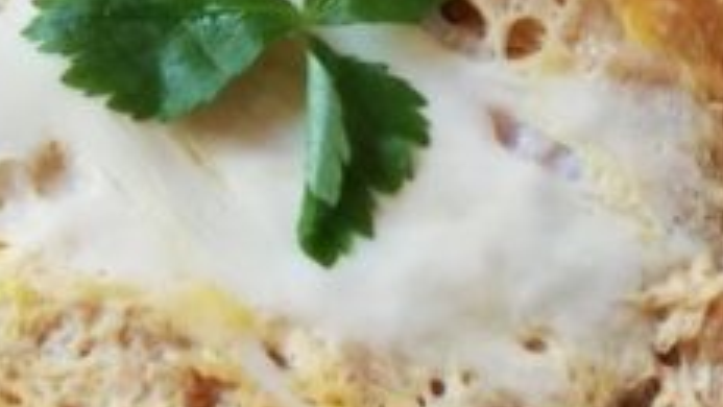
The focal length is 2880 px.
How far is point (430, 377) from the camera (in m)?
0.306
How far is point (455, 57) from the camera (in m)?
0.325
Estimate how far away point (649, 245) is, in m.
0.312
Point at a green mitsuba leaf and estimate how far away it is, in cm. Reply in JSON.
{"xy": [154, 17], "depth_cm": 31.8}
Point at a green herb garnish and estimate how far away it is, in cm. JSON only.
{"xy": [230, 20], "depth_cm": 32.0}
